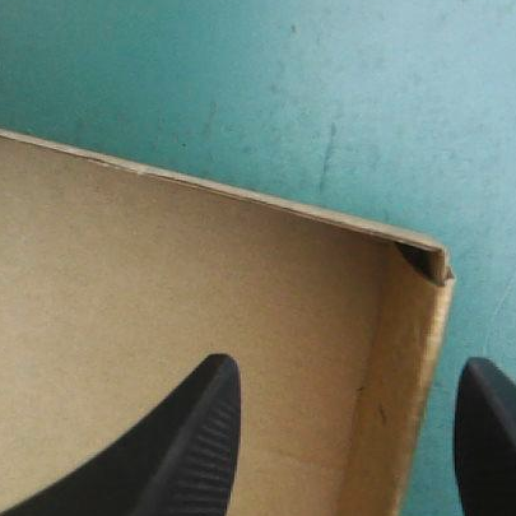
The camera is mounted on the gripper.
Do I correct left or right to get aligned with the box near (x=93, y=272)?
left

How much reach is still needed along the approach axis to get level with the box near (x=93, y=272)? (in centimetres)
12

